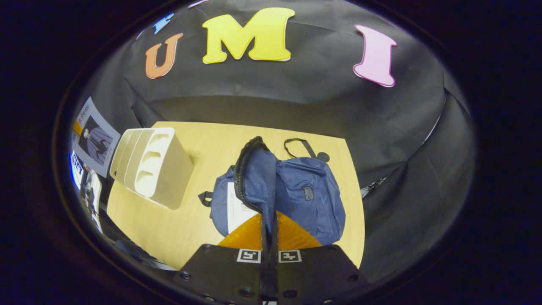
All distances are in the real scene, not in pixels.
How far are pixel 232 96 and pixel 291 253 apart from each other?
612 mm

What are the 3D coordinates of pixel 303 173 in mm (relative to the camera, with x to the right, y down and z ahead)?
(113, 30, 448)

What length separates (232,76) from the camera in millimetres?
426

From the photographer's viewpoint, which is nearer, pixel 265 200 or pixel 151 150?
pixel 265 200

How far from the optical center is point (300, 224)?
1.114 feet

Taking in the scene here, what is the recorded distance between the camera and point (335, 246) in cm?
6.9

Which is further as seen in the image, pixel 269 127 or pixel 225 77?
pixel 269 127

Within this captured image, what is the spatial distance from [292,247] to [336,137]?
0.672 meters

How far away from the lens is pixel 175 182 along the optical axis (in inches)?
14.24

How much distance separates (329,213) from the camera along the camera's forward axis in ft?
1.177

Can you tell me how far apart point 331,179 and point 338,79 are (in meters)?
0.396

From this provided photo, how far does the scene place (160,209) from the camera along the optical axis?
0.363 metres

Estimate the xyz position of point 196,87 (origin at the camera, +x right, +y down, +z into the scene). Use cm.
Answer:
(-32.9, -40.7, 47.7)

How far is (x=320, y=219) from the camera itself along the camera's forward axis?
1.149 ft

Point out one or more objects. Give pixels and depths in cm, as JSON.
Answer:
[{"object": "schoolbag", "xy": [309, 190], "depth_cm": 41.4}, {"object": "wooden desk", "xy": [211, 140], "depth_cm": 60.5}]

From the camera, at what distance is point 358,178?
799mm

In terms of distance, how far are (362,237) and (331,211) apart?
7.55 inches

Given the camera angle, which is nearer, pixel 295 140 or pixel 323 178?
pixel 323 178
